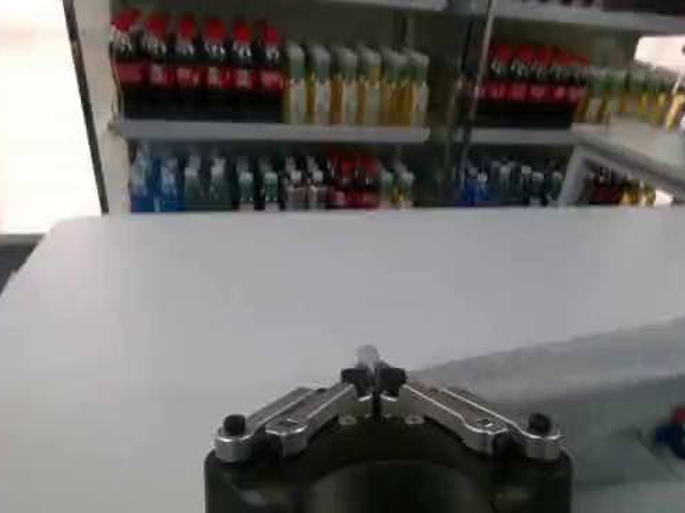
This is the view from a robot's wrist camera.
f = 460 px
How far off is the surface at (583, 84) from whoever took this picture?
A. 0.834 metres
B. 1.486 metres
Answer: B
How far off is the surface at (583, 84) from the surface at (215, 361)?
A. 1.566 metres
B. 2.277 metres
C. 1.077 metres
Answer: A
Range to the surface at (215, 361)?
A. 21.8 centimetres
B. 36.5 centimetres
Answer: B
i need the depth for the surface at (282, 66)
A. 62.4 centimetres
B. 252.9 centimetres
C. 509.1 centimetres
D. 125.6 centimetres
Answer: D
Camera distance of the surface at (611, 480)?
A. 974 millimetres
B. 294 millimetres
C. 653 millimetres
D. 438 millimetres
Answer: B
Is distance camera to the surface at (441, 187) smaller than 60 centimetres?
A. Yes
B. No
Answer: B
